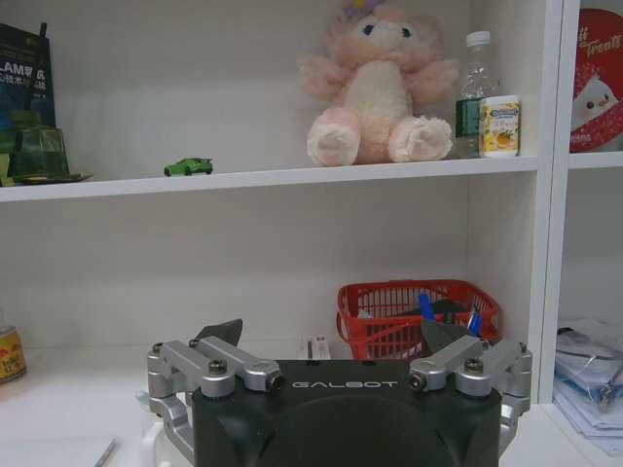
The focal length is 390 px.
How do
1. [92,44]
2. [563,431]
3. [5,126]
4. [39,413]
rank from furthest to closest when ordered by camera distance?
[92,44], [5,126], [39,413], [563,431]

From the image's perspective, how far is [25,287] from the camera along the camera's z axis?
0.788m

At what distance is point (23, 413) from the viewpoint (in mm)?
588

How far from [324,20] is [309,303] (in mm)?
521

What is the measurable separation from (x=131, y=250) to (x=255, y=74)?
1.370 ft

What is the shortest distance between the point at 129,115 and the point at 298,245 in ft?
1.310

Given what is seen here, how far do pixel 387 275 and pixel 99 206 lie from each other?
581 millimetres

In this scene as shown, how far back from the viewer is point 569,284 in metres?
0.748

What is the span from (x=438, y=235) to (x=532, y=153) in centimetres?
27.5

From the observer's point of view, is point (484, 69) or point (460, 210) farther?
point (460, 210)

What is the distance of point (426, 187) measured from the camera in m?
0.719

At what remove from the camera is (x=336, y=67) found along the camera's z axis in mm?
590

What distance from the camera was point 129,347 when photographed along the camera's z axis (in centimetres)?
79.4

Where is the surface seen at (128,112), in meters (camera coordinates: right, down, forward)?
(-0.346, -0.238, 0.712)

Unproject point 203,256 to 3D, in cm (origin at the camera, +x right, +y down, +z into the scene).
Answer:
(-21.6, 3.4, 76.0)

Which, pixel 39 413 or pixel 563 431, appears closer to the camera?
pixel 563 431

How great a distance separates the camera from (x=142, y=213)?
0.747 metres

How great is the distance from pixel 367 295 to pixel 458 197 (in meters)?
0.254

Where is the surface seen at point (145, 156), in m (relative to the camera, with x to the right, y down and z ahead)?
(-0.319, -0.158, 0.726)

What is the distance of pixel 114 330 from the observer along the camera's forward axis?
79.8 cm

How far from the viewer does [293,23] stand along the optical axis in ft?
2.199

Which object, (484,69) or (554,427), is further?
(484,69)

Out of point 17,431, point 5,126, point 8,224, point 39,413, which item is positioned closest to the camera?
point 17,431
